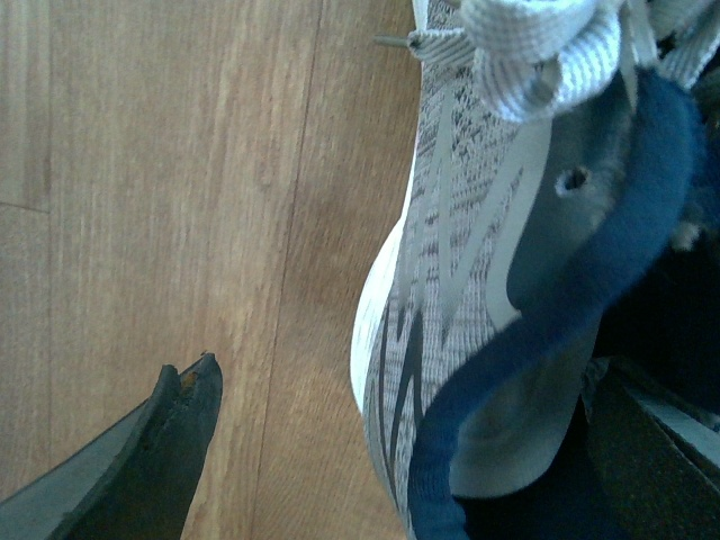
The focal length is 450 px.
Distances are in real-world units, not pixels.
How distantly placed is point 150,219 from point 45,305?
0.068 meters

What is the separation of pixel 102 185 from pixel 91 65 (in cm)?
4.7

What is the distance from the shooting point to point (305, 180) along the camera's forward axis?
17.9 cm

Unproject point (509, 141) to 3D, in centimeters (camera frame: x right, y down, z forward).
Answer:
(2.4, -2.2, 7.2)

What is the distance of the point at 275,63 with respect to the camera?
17.1 cm

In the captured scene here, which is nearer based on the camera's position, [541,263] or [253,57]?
[541,263]

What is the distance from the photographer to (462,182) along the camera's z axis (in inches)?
3.23

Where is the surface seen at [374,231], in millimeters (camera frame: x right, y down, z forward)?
(6, -18, 180)

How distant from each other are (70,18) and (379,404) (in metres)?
0.191

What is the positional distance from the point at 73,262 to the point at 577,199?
8.21 inches

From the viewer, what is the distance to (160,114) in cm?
18.0

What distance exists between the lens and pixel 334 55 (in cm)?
16.8

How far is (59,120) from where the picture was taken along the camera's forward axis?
0.605 feet

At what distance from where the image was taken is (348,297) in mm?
189

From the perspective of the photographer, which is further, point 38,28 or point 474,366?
point 38,28

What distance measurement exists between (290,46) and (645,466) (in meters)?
0.169

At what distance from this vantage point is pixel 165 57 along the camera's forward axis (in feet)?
0.573

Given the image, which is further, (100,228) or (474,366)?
(100,228)

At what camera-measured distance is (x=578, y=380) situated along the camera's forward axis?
9.4 centimetres

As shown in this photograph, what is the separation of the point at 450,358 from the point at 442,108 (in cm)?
5.4

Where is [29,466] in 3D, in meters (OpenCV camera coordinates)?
(-0.167, 0.096, 0.225)
